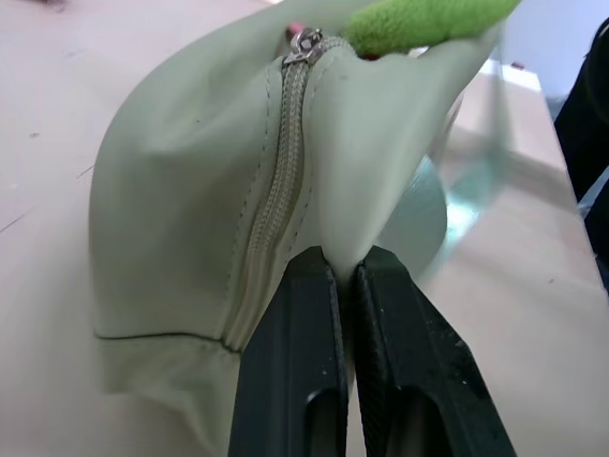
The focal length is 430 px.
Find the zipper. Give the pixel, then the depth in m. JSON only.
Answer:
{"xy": [279, 182], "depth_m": 0.105}

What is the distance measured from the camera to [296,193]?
0.341 feet

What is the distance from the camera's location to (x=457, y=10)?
0.353ft

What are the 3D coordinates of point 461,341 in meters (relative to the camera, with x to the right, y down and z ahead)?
(0.024, 0.017, 0.065)

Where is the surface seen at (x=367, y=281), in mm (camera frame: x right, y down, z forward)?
(11, 9, 73)

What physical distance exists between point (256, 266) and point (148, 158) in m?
0.041

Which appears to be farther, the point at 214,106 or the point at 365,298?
the point at 214,106

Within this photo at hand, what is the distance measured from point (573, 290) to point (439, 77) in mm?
278

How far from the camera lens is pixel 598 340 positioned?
278mm

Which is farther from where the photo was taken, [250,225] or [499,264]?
[499,264]

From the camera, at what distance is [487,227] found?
0.350m

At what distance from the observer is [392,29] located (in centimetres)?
11.3

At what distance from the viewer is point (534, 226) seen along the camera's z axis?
36.7 centimetres

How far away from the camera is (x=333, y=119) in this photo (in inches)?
3.71

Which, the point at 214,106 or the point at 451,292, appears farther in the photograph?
the point at 451,292

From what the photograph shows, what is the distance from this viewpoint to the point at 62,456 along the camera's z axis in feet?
0.534

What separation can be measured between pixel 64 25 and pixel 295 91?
0.484 metres
